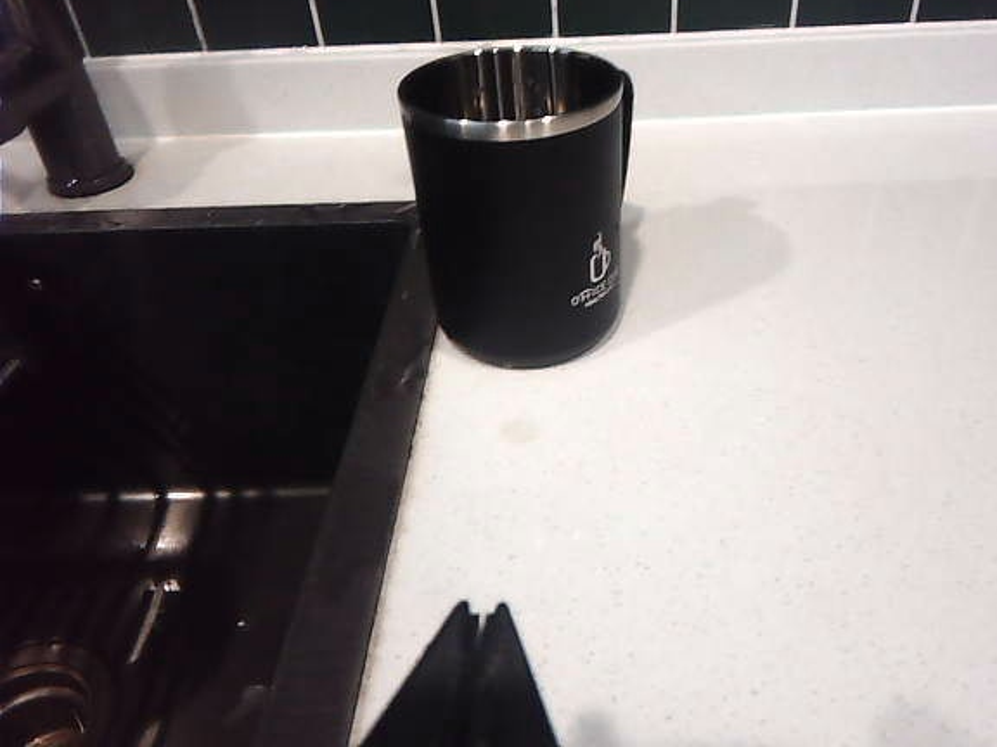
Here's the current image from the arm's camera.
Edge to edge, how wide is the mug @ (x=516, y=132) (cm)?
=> around 7.5 cm
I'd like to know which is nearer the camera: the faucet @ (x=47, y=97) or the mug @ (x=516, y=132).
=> the mug
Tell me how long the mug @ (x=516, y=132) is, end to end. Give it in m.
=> around 0.129 m
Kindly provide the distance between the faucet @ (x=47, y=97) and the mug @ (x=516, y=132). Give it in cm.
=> around 32.8 cm
